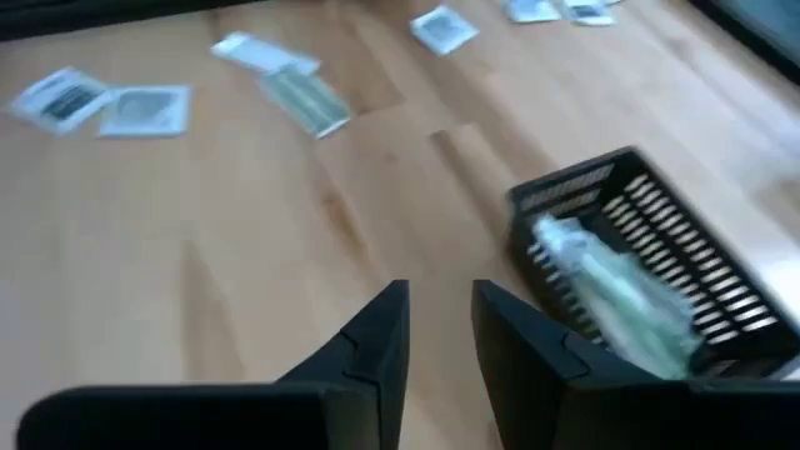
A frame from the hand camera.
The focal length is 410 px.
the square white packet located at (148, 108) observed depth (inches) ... 12.3
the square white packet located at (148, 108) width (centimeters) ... 5.9
